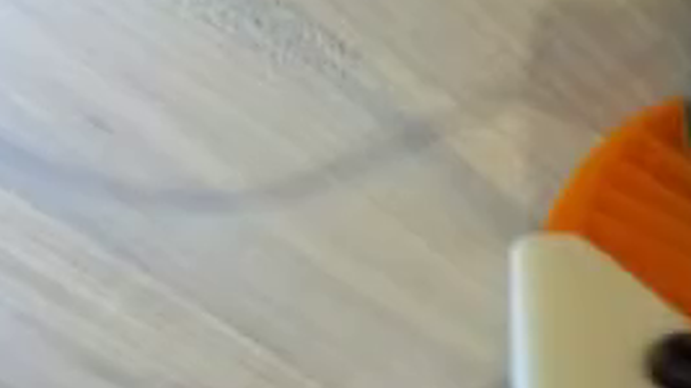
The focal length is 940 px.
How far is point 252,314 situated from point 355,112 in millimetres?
66

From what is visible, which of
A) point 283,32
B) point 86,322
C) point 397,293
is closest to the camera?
point 283,32

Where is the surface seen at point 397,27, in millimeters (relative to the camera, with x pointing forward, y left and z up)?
(193, -11, 34)

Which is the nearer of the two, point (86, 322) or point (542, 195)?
point (542, 195)

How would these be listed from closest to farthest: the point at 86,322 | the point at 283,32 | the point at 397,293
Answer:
1. the point at 283,32
2. the point at 397,293
3. the point at 86,322

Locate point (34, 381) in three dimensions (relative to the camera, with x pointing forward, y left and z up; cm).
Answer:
(27.5, 8.2, -5.0)

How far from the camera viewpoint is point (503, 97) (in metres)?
0.196

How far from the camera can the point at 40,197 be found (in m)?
0.239

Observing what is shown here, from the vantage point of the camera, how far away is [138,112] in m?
0.219

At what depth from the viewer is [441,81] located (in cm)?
19.8

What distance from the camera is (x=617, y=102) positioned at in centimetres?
18.9

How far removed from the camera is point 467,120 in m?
0.201

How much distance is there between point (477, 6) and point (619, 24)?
0.029 m

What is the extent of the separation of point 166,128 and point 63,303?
0.064 m

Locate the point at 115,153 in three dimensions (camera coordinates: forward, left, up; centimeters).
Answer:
(22.7, 5.1, 0.9)

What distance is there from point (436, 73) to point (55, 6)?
0.264 ft

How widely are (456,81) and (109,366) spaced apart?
0.129 m

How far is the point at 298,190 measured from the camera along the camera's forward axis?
8.69 inches

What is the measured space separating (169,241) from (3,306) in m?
0.053

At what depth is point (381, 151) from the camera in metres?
0.210

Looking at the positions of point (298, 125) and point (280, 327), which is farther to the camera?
point (280, 327)

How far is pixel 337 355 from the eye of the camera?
24.6cm
